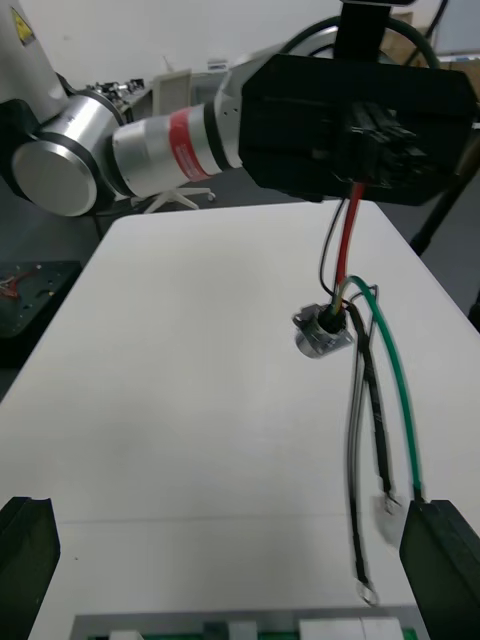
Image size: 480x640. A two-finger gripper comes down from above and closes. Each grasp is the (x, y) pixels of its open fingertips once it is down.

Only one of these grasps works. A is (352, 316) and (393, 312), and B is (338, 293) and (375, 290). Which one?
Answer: A

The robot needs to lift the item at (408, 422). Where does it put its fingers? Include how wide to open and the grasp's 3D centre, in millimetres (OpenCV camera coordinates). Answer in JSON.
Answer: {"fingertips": [[388, 445], [420, 441]], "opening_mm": 37, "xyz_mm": [188, 136, 433]}

